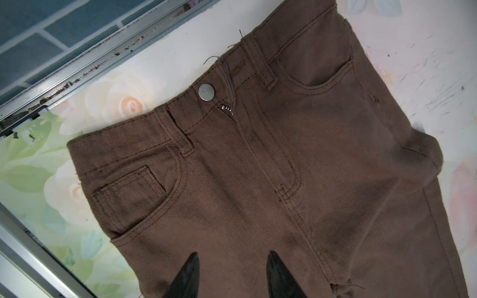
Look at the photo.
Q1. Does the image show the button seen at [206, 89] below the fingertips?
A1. Nope.

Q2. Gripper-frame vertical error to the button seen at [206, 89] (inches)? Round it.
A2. Up by 3 in.

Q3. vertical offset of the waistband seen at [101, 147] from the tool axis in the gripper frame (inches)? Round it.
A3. Up by 1 in.

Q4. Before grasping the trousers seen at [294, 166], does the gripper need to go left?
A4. Nope.

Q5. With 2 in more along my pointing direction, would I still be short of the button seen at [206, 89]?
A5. Yep.

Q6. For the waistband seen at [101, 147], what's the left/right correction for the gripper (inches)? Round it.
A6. Left by 5 in.

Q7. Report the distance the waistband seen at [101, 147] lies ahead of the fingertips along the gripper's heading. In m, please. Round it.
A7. 0.09 m.

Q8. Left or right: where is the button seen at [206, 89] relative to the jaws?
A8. Left.

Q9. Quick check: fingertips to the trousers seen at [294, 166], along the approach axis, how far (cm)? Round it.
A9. 12 cm.

